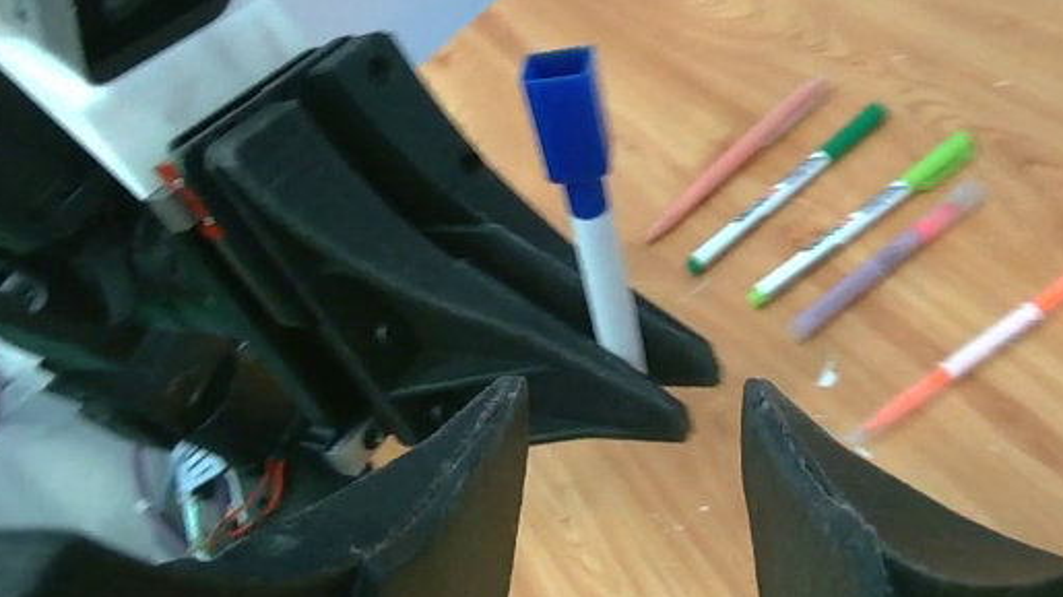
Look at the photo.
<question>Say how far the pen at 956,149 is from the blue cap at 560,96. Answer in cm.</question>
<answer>32.2</answer>
